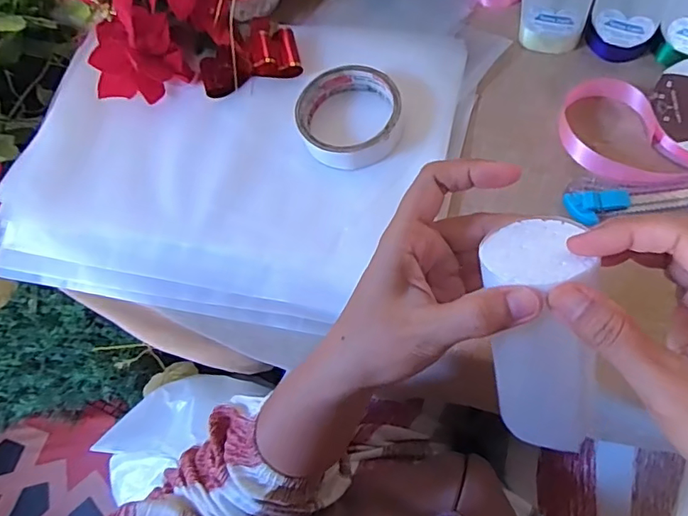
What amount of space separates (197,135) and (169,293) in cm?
14.5

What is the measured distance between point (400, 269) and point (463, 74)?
0.276 m

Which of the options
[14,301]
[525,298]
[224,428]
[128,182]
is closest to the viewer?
[525,298]

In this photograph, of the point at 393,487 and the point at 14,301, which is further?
the point at 14,301

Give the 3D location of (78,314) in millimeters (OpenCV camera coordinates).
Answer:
(-405, 89, 826)

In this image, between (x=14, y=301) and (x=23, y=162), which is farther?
(x=14, y=301)

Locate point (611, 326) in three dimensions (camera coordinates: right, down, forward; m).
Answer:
(0.107, 0.027, 0.194)

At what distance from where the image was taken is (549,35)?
432 millimetres

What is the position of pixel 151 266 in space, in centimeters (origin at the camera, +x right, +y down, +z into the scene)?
(-15.4, 0.8, 43.0)

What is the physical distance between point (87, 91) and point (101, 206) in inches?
4.67

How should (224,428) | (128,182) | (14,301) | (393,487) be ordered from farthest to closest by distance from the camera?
(14,301) → (128,182) → (393,487) → (224,428)

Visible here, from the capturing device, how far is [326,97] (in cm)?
46.2

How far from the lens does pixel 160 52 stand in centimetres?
48.5

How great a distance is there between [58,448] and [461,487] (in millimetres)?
878

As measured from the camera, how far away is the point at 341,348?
25.8 cm

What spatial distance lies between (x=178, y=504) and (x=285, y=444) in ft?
0.346

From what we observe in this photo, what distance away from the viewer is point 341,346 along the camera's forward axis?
0.844ft

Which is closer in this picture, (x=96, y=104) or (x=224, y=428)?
(x=224, y=428)

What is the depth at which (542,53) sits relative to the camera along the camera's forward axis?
45.3 centimetres

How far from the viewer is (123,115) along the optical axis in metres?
0.491

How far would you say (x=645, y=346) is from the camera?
0.188 meters

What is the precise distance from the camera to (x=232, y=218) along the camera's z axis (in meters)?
0.425

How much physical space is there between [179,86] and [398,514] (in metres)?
0.419
